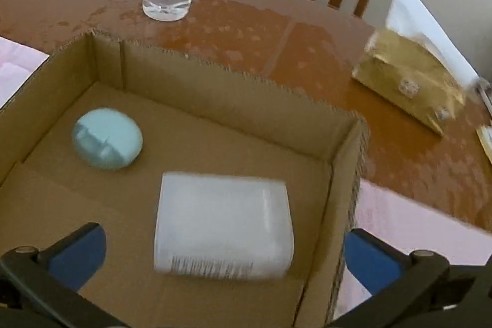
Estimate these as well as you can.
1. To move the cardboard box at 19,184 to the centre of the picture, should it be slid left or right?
Right
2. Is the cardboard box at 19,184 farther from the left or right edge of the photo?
Right
